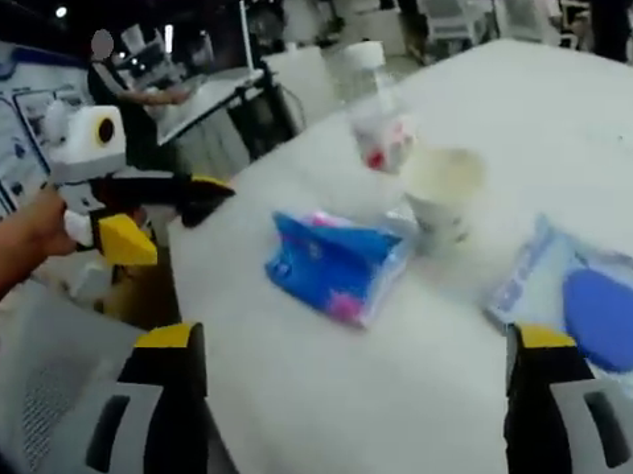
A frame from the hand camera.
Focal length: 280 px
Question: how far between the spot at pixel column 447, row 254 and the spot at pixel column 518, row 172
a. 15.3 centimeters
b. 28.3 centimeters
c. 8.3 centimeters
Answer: a. 15.3 centimeters

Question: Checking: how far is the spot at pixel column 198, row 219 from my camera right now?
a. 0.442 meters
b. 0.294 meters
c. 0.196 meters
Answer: a. 0.442 meters

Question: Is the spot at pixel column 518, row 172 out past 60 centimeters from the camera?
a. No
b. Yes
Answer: a. No

